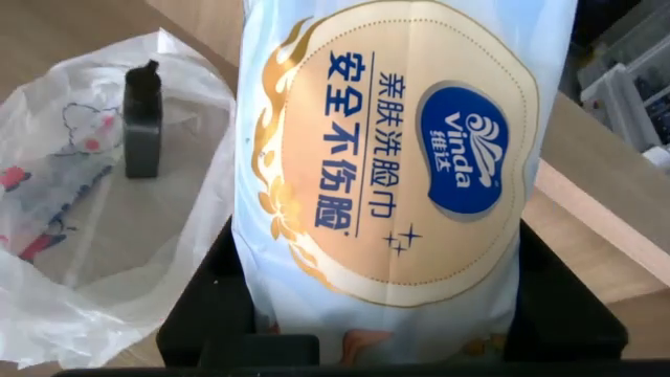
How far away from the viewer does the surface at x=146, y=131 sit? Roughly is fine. About 0.36 metres.
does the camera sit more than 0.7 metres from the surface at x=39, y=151 no
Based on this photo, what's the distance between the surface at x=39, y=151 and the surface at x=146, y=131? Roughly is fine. I get 0.12 metres.
